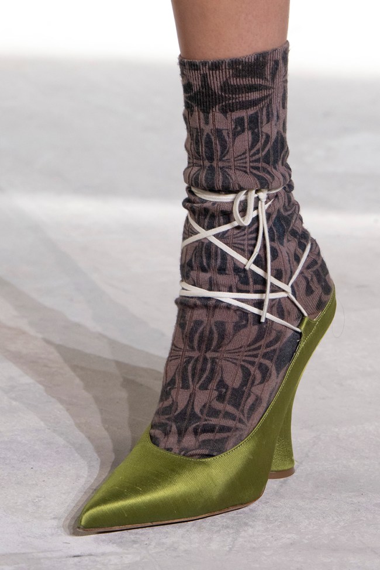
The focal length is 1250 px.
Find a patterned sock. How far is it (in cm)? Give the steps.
Position in the image: (217, 329)
Edge pixels: (220, 452), (252, 55)
Span in the image = √((252 − 220)² + (452 − 55)²) = 398 px
Physical span ≈ 30.8 cm
Distance from the camera = focal length × physical span ÷ span in the image = 1250 × 30.8 ÷ 398 = 96.7 cm
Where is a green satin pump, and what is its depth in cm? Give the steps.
Position in the image: (204, 478)
Edge pixels: (82, 530), (334, 311)
Span in the image = √((334 − 82)² + (530 − 311)²) = 334 px
Physical span ≈ 24.9 cm
Distance from the camera = focal length × physical span ÷ span in the image = 1250 × 24.9 ÷ 334 = 93.2 cm
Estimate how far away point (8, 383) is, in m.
1.166
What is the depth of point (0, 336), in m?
1.287
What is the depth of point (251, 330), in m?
0.969
